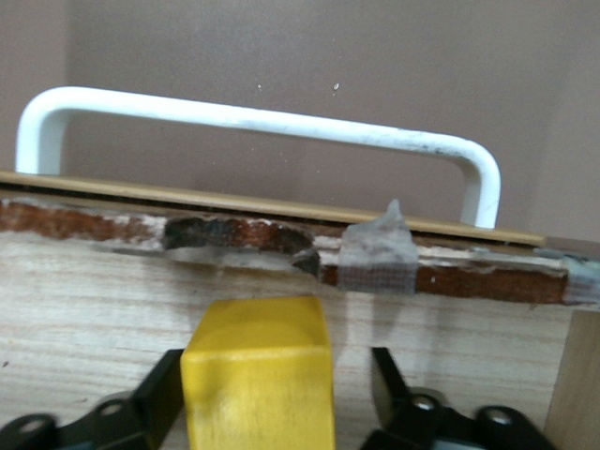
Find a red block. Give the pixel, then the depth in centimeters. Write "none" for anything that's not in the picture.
none

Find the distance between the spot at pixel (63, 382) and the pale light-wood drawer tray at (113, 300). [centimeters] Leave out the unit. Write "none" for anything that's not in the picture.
4.7

